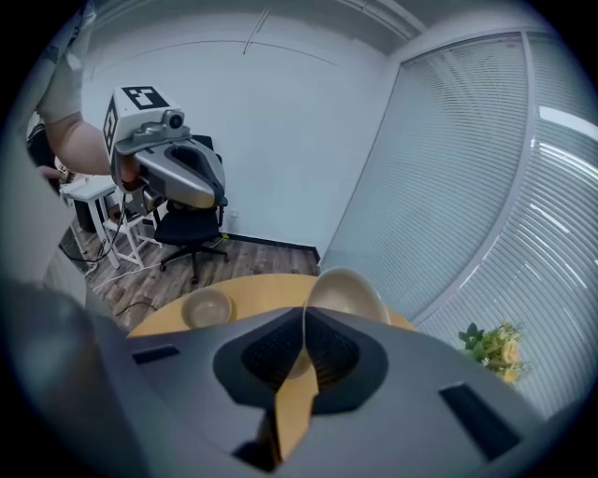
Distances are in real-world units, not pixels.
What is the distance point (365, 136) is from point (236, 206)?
1.500m

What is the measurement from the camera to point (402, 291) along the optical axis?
67.0 centimetres

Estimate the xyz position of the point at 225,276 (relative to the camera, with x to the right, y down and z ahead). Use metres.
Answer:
(-0.711, 0.356, 1.183)

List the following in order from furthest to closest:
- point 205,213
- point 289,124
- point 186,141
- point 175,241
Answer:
point 205,213 → point 289,124 → point 175,241 → point 186,141

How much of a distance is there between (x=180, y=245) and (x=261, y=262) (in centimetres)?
79.4

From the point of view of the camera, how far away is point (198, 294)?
28.0 centimetres

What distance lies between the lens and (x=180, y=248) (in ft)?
3.903

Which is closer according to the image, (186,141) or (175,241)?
(186,141)

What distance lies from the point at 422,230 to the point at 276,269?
1292 mm

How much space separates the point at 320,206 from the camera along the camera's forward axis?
1.489 m

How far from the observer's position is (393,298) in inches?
28.09

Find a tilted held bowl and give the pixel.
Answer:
[346,295]

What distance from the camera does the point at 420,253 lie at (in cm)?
60.5

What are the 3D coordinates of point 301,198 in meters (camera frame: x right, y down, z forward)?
(-0.013, -0.415, 1.429)

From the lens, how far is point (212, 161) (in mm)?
143

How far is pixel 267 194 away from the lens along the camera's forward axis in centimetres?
138.2

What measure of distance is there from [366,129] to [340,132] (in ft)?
0.891
